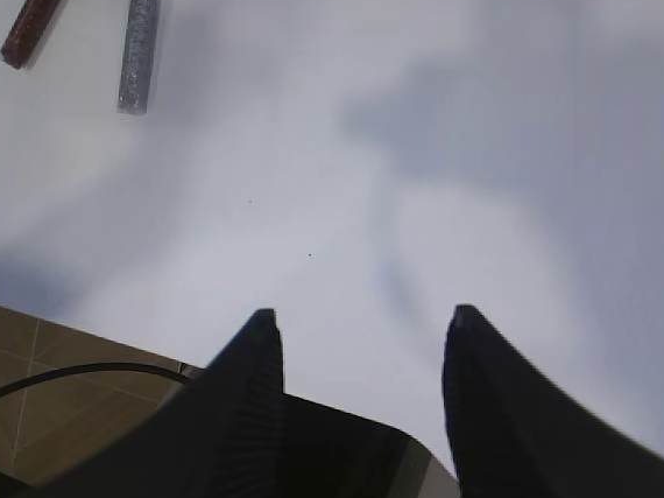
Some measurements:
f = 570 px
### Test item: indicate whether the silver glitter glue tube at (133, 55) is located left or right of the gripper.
left

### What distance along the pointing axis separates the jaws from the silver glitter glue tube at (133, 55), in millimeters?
258

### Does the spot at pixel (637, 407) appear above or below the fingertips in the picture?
below

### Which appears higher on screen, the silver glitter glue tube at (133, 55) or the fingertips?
the silver glitter glue tube at (133, 55)

